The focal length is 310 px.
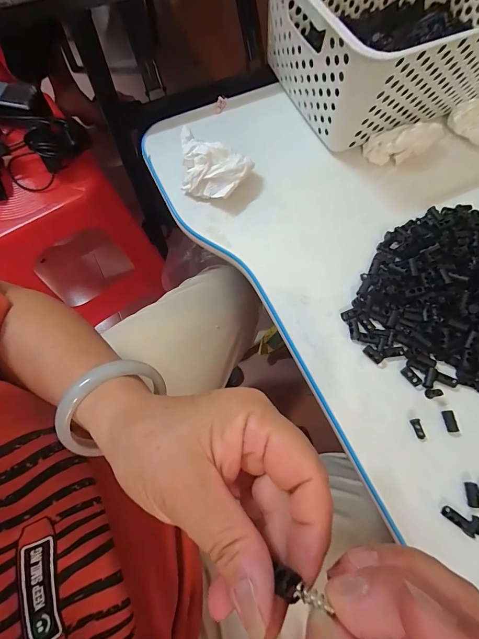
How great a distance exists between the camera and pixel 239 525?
123mm

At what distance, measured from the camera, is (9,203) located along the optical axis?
21.41 inches

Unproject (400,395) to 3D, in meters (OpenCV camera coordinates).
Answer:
(0.146, 0.069, 0.283)

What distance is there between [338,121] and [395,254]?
153 mm

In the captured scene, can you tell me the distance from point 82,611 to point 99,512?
0.054m

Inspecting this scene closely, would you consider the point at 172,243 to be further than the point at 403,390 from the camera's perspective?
Yes

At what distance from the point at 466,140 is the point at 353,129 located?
6.39 inches

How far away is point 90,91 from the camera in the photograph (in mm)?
1372

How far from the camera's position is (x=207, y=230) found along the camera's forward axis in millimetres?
329

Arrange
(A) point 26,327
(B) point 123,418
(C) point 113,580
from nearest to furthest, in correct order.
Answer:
(B) point 123,418, (C) point 113,580, (A) point 26,327

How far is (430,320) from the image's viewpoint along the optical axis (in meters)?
0.297

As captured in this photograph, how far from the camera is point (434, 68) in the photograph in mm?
294

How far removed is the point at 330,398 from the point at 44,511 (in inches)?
9.10

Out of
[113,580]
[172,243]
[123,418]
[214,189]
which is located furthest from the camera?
[172,243]

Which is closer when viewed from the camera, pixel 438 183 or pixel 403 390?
pixel 403 390

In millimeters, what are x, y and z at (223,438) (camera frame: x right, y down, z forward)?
(-7, 52, 136)

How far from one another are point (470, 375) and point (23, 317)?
0.393 meters

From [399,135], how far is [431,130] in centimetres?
3.7

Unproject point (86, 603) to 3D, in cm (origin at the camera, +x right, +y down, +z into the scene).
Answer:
(-10.0, 18.4, 20.3)

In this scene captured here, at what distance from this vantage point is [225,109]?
1.255ft

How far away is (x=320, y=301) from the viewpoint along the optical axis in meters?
0.307

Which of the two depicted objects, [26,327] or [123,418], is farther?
[26,327]

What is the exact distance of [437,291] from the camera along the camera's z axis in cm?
29.9
